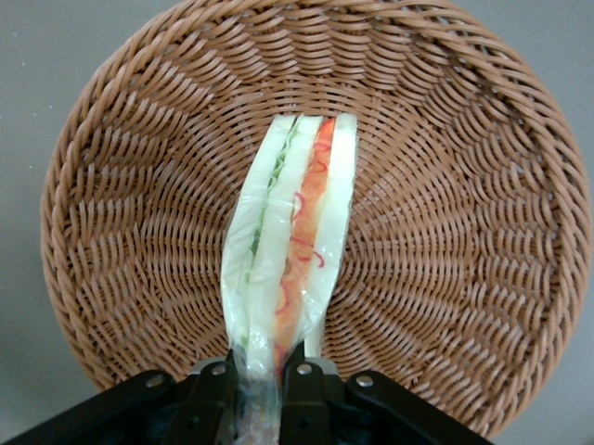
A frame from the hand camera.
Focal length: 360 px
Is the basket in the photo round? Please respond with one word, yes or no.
Yes
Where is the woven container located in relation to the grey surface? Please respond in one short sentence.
The woven container is on the grey surface.
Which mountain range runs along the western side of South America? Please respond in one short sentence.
The Andes run along the western side of South America.
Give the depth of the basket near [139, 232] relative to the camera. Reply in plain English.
Its depth is about 0.238 metres.
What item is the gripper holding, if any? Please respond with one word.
Sandwich
